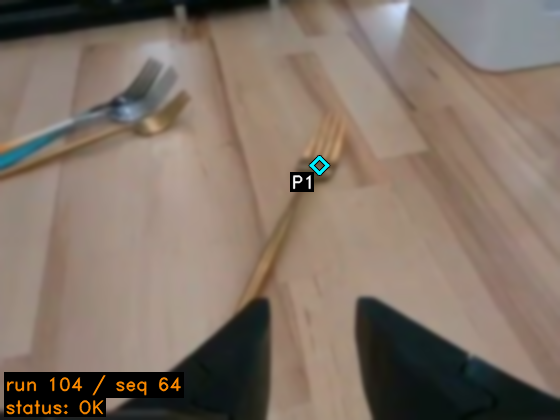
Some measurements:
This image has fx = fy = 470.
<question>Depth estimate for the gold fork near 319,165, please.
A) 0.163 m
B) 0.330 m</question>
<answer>B</answer>
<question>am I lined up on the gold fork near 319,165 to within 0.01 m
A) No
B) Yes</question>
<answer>A</answer>
